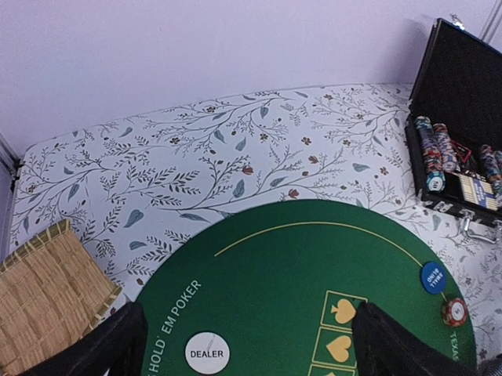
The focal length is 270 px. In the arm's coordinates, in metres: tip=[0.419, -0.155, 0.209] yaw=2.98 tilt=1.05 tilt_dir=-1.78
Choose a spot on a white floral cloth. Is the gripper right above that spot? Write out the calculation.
White floral cloth: at (140, 182)
Spot straight below the gripper: (234, 336)
Offset right in the picture ≈ -0.141 m
Offset up in the picture ≈ 0.198 m
Picture right, in the arm's axes = (cos(yaw), sin(yaw)) = (cos(2.98), sin(2.98)) = (-0.987, 0.161)
Picture up, in the arm's axes = (-sin(yaw), cos(yaw)) = (-0.161, -0.987)
Move = offset right × picture right + offset up × picture up = -0.141 × (-0.987, 0.161) + 0.198 × (-0.161, -0.987) = (0.107, -0.218) m
Goal = tip + move = (0.419, -0.155) + (0.107, -0.218) = (0.526, -0.373) m
Distance to move = √(0.107² + (-0.218)²) = 0.243 m
Lined up (within 0.02 m)? 0.243 ≥ 0.02, so no
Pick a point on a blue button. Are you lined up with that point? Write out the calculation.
Blue button: at (433, 274)
Spot straight below the gripper: (234, 336)
Offset right in the picture ≈ 0.278 m
Offset up in the picture ≈ 0.056 m
Picture right, in the arm's axes = (cos(yaw), sin(yaw)) = (cos(2.98), sin(2.98)) = (-0.987, 0.161)
Picture up, in the arm's axes = (-sin(yaw), cos(yaw)) = (-0.161, -0.987)
Move = offset right × picture right + offset up × picture up = 0.278 × (-0.987, 0.161) + 0.056 × (-0.161, -0.987) = (-0.283, -0.011) m
Goal = tip + move = (0.419, -0.155) + (-0.283, -0.011) = (0.136, -0.166) m
Distance to move = √((-0.283)² + (-0.011)²) = 0.283 m
Lined up (within 0.02 m)? 0.283 ≥ 0.02, so no
